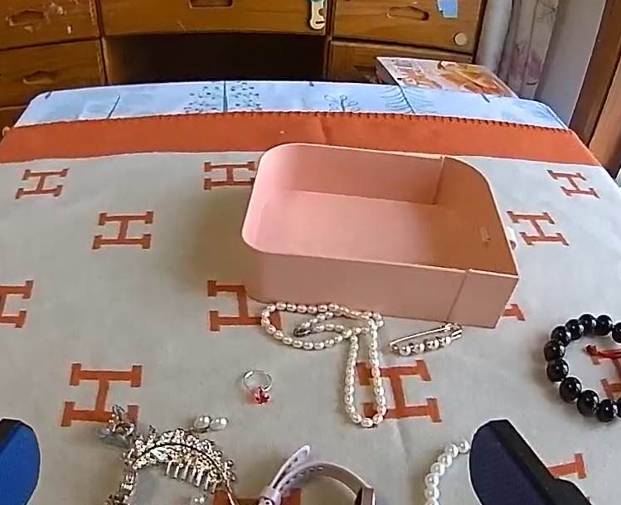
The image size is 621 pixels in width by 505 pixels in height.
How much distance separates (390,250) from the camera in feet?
1.244

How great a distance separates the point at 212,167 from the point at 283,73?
0.849 metres

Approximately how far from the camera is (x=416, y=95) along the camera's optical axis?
23.28 inches

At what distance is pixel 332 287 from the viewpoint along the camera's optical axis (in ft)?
1.049

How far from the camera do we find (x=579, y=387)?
287 mm

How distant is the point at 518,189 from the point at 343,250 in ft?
0.673

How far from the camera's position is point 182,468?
0.801 feet

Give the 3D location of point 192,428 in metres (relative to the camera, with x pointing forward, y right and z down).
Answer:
(0.263, -0.063, 0.097)

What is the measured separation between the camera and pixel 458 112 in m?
0.571

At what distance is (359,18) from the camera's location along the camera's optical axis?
1007 mm

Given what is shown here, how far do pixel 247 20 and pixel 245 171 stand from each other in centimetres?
70.3

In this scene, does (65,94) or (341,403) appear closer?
(341,403)

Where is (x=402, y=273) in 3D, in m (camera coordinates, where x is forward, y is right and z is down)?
(0.307, 0.056, 0.012)

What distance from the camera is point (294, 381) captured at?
292mm

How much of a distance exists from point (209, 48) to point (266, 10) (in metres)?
0.244

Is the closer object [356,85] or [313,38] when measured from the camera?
[356,85]

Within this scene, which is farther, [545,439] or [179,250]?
[179,250]

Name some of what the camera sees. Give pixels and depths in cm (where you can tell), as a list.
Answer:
- black bead bracelet (596, 372)
- rhinestone hair comb (169, 502): 23.1 cm
- wooden desk (228, 8): 98.0 cm
- pearl bracelet (452, 502)
- pin (428, 338): 31.9 cm
- small ring (257, 381)
